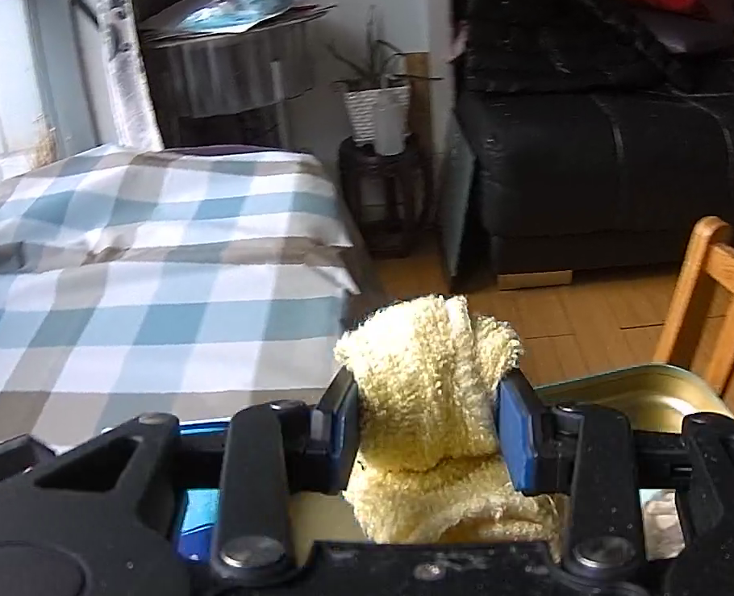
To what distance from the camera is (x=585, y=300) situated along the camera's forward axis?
1.158 m

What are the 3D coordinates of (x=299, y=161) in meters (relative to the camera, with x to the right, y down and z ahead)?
(-0.101, -0.198, 0.869)

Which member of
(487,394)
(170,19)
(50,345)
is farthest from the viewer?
(170,19)

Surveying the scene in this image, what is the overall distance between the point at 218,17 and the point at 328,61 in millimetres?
358

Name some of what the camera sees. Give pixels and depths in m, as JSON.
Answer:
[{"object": "yellow towel", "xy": [430, 387], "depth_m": 0.128}]

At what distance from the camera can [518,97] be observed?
1118 mm

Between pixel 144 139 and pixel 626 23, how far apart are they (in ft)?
3.543

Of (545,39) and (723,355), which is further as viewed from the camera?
(545,39)

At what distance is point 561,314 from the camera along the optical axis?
1128mm

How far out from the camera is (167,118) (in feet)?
3.500

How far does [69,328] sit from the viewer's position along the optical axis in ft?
1.804

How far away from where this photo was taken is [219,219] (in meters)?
0.716

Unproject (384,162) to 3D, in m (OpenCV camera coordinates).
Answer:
(0.034, -0.281, 1.233)

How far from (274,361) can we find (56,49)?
127.5cm

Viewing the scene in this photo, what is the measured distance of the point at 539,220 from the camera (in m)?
1.082

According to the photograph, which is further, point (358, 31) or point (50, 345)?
point (358, 31)

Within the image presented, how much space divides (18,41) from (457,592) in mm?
1673

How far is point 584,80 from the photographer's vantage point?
113.0 centimetres
